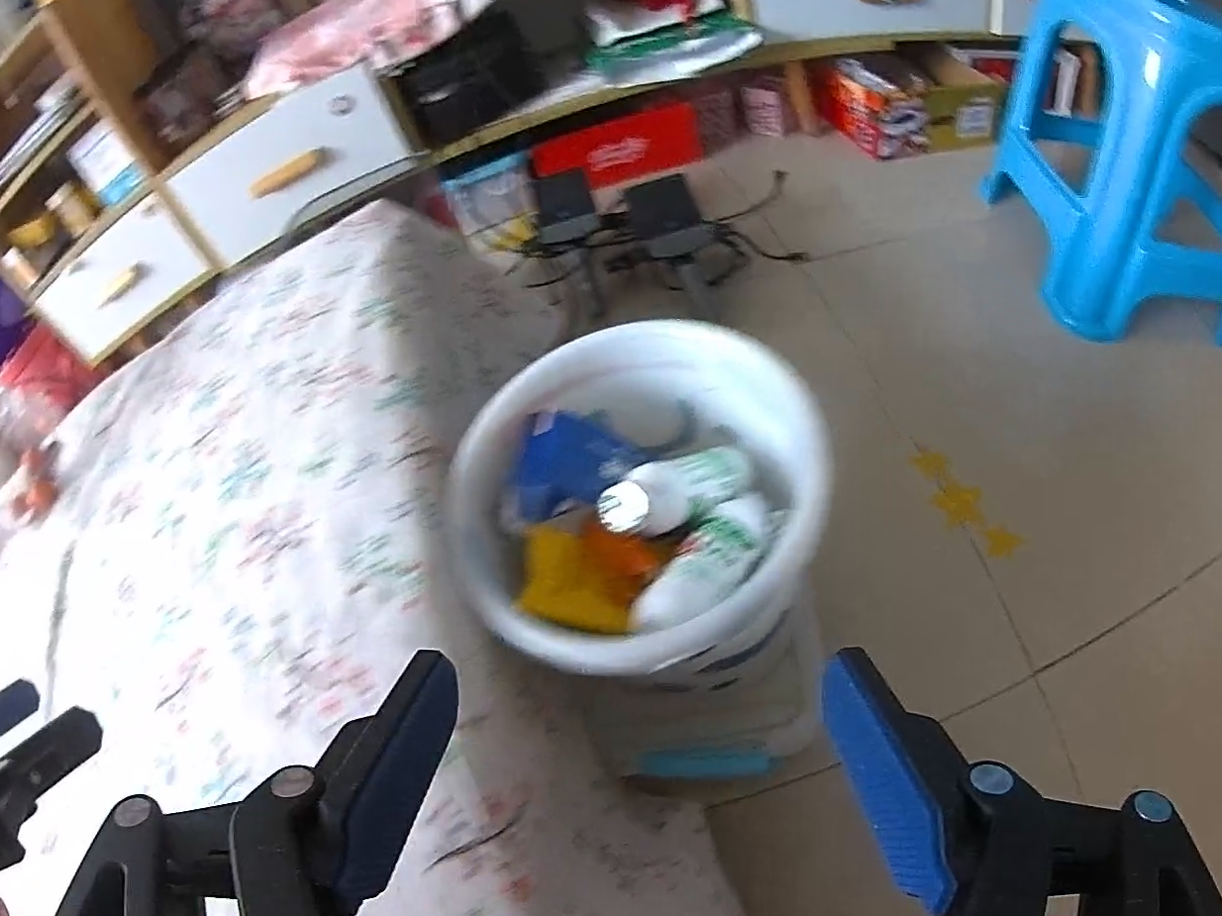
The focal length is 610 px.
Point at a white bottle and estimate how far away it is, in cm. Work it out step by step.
Position in the image: (657, 497)
Edge pixels: (666, 459), (685, 524)
Apparent size = √((685 − 666)² + (524 − 459)²) = 68 px
Actual size ≈ 3.6 cm
Distance = focal length × actual size ÷ apparent size = 610 × 3.6 ÷ 68 = 32.3 cm
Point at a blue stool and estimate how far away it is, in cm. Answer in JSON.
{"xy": [1096, 248], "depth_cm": 54.5}
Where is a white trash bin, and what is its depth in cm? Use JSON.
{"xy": [673, 386], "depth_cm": 36.3}
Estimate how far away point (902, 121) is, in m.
0.808
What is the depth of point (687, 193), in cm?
69.7
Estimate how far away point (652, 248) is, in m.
0.687
